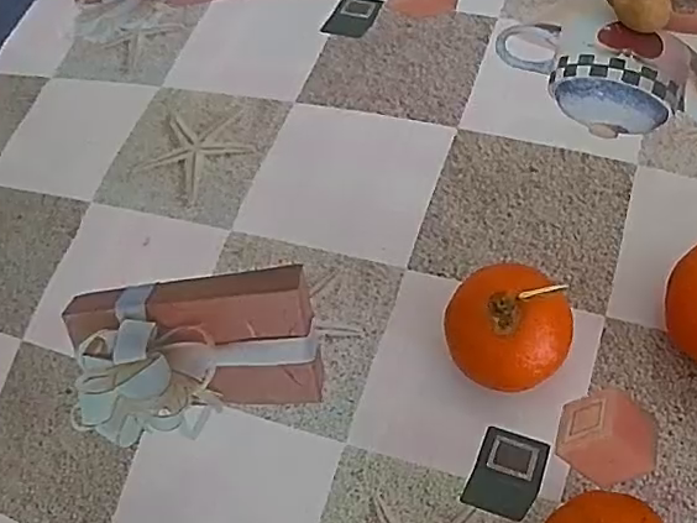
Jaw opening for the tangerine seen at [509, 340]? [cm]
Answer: The real width of the tangerine seen at [509, 340] is roughly 3.6 centimeters.
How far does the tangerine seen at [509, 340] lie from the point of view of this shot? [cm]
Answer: From the lens, the tangerine seen at [509, 340] is about 20.5 centimeters away.
